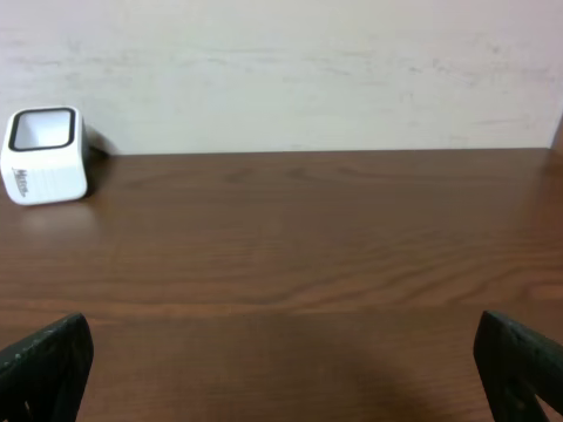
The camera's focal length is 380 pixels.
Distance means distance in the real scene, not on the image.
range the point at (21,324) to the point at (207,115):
15 in
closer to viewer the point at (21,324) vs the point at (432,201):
The point at (21,324)
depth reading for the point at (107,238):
16 in
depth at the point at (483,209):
19 in
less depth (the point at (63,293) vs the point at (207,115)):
The point at (63,293)
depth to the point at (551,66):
23 in
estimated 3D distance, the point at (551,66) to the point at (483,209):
12 in
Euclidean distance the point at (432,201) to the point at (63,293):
17 in
